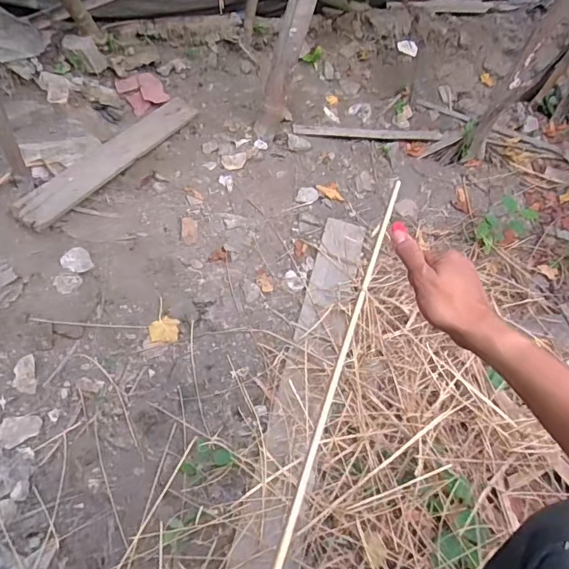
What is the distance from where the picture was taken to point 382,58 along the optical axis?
1580 millimetres

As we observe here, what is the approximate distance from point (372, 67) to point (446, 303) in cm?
138.3

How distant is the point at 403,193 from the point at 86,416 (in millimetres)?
1031

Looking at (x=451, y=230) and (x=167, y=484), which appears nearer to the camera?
(x=167, y=484)

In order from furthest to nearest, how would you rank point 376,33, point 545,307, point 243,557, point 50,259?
point 376,33 → point 545,307 → point 50,259 → point 243,557

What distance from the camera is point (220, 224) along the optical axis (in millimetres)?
1146

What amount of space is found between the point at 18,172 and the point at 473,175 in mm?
1240

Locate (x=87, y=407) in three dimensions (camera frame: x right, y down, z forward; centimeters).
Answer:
(-37.0, 23.1, 86.4)

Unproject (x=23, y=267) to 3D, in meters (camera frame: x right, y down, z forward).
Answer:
(-0.552, -0.035, 0.973)

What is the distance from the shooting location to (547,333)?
3.381 feet

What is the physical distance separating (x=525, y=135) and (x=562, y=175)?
184 millimetres

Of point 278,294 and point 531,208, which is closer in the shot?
point 278,294

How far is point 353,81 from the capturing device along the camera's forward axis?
5.067 ft

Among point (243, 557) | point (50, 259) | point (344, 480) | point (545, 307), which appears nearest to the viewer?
point (243, 557)

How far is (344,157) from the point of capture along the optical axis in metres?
1.368

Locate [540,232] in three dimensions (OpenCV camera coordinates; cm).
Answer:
(72.8, -14.6, 130.5)

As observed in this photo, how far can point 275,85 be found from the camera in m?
1.201

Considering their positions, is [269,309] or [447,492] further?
[269,309]

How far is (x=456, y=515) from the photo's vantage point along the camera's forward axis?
77.2 cm

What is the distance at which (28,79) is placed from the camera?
45.91 inches

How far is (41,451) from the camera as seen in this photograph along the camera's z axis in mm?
804

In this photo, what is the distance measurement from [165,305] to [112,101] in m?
0.635

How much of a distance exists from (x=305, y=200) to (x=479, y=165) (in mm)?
606
